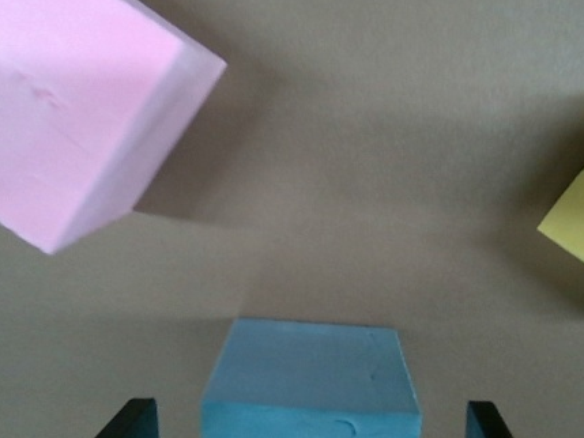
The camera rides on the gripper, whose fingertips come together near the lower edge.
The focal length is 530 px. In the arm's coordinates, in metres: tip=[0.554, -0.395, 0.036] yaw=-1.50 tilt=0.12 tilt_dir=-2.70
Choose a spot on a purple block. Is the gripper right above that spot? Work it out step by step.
Purple block: pixel (51, 90)
Spot straight below the gripper: (311, 431)
Gap right in the image ~ -0.058 m
Gap up in the image ~ 0.102 m
Image right, in the arm's axes = (cos(yaw), sin(yaw)) = (cos(-1.50), sin(-1.50)) = (0.071, -0.997)
Image up, in the arm's axes = (-sin(yaw), cos(yaw)) = (0.997, 0.071)
Move = gap right * image right + gap up * image up = -0.058 * (0.071, -0.997) + 0.102 * (0.997, 0.071) = (0.098, 0.065) m
New position = tip + move = (0.554, -0.395) + (0.098, 0.065) = (0.652, -0.330) m
Distance to move = sqrt(0.098**2 + 0.065**2) = 0.118 m
Lined up (within 0.02 m)? 0.118 >= 0.02, so no
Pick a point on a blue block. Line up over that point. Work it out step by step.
Blue block: pixel (311, 422)
Spot straight below the gripper: (311, 431)
Gap right in the image ~ 0.000 m
Gap up in the image ~ 0.015 m
Image right, in the arm's axes = (cos(yaw), sin(yaw)) = (cos(-1.50), sin(-1.50)) = (0.071, -0.997)
Image up, in the arm's axes = (-sin(yaw), cos(yaw)) = (0.997, 0.071)
Move = gap right * image right + gap up * image up = 0.000 * (0.071, -0.997) + 0.015 * (0.997, 0.071) = (0.015, 0.001) m
New position = tip + move = (0.554, -0.395) + (0.015, 0.001) = (0.569, -0.394) m
Distance to move = sqrt(0.015**2 + 0.001**2) = 0.015 m
Already lined up (within 0.02 m)? 0.015 < 0.02, so yes
